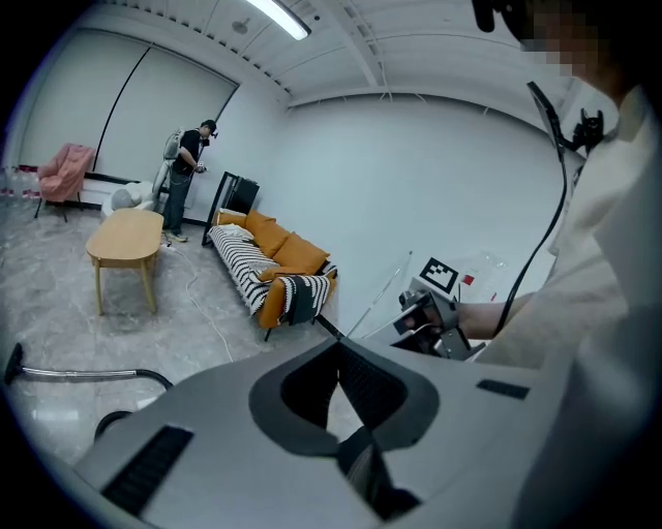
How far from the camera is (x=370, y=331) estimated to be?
4.340ft

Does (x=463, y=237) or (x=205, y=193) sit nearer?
(x=463, y=237)

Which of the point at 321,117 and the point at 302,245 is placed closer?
the point at 302,245

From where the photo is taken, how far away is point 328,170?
1.672 meters

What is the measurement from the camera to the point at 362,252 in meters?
1.407

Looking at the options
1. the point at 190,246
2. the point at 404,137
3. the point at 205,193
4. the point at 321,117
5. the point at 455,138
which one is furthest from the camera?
the point at 205,193

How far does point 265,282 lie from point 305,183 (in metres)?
1.406

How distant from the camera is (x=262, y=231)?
177.3 cm

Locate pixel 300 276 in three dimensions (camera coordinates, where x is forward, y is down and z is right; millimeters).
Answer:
(1124, 94, -242)

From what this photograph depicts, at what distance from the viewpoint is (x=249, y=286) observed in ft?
3.529

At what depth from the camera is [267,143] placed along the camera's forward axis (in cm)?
223.5

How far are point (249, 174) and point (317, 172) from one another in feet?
4.624

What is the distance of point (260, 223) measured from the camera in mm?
1847

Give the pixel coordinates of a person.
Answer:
[188, 177]

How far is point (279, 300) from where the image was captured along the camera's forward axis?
37.87 inches

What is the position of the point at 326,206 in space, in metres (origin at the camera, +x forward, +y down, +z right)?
(1.655, -0.627, -0.082)

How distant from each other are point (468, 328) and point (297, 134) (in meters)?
2.965

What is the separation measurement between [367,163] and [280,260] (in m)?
1.310
